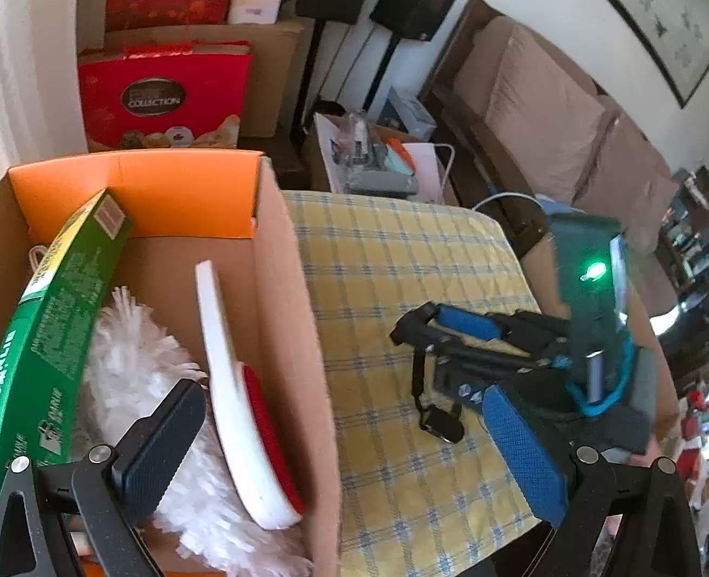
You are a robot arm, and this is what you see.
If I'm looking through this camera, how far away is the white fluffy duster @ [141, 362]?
The distance between the lens and the white fluffy duster @ [141, 362] is 0.149 m.
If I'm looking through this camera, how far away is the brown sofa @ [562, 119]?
The distance between the lens and the brown sofa @ [562, 119] is 0.831 m.
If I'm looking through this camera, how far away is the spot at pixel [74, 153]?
The distance between the lens and the spot at pixel [74, 153] is 0.329 m.
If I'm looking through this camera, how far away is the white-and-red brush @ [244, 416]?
The distance between the lens and the white-and-red brush @ [244, 416] is 0.159 m.
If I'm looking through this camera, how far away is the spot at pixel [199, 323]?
The distance between the lens and the spot at pixel [199, 323] is 0.239 m.
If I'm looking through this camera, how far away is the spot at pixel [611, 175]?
The distance between the lens and the spot at pixel [611, 175] is 1.088 m.
